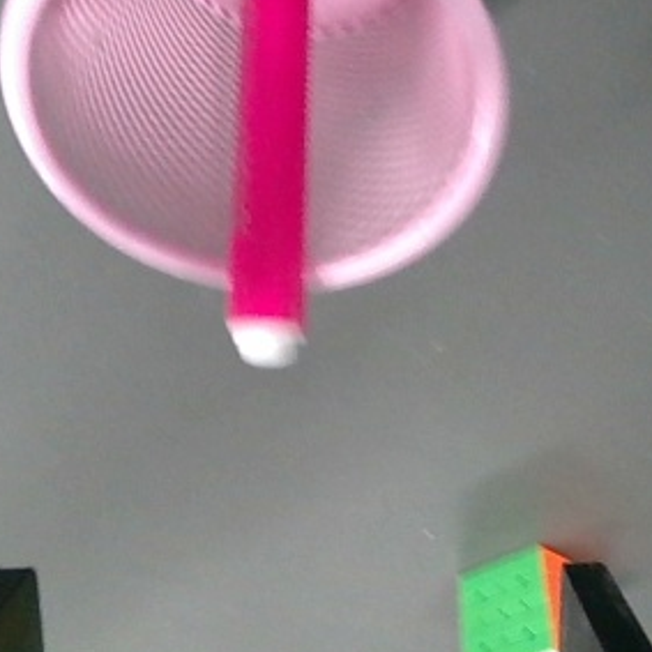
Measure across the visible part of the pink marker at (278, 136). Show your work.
Actual size ≈ 1.3 cm
Edges: (238, 135), (307, 138)
Apparent size = √((307 - 238)² + (138 - 135)²) = 69 px
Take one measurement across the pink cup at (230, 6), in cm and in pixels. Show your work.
Actual size ≈ 7.7 cm
Edges: (5, 6), (482, 6)
Apparent size = 482 - 5 = 477 px
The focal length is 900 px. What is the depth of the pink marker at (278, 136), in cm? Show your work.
Depth = focal length · actual size / apparent size = 900 · 1.3 / 69 = 17.0 cm
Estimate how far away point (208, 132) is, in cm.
21.0
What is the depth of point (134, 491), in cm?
44.5
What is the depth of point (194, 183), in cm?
20.1
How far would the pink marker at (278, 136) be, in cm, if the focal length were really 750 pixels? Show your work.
Depth = focal length · actual size / apparent size = 750 · 1.3 / 69 = 14.1 cm
